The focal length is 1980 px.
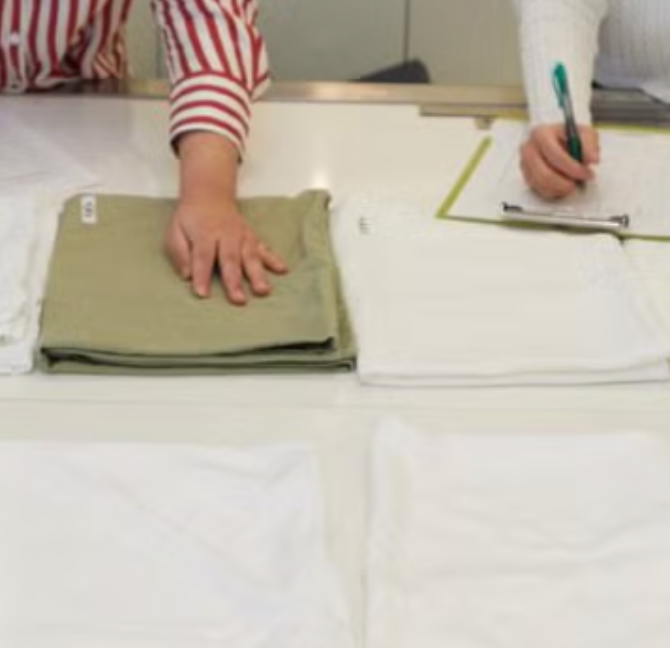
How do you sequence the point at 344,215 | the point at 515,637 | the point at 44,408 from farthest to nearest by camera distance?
the point at 344,215 > the point at 44,408 > the point at 515,637

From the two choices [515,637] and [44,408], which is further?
[44,408]

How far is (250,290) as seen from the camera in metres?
1.46

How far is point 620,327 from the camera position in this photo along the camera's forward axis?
1.43 meters

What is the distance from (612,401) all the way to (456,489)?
0.59 ft

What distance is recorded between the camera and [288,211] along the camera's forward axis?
1584mm

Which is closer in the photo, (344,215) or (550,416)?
(550,416)

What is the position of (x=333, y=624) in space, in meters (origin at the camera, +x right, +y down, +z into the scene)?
(0.00, 0.17, 1.11)

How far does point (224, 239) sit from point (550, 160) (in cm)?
29

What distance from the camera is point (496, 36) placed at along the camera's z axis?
10.1 ft

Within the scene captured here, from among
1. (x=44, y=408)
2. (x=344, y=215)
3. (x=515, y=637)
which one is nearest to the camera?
(x=515, y=637)

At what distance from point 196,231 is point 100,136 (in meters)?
0.28

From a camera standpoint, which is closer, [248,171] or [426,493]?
[426,493]

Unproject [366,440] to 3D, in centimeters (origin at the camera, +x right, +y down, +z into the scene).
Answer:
(2, 8, 130)

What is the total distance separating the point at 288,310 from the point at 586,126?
15.4 inches

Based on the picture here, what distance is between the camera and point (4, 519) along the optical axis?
1.18 meters

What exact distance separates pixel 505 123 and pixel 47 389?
61cm

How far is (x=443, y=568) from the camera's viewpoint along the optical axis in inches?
45.7

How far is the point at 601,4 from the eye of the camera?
1875 millimetres

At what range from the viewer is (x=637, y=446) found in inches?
50.3

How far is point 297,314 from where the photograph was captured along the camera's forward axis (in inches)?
56.1

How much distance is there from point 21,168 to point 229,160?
19 centimetres

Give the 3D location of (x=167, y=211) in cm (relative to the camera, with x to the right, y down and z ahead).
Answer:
(-13, -9, 157)
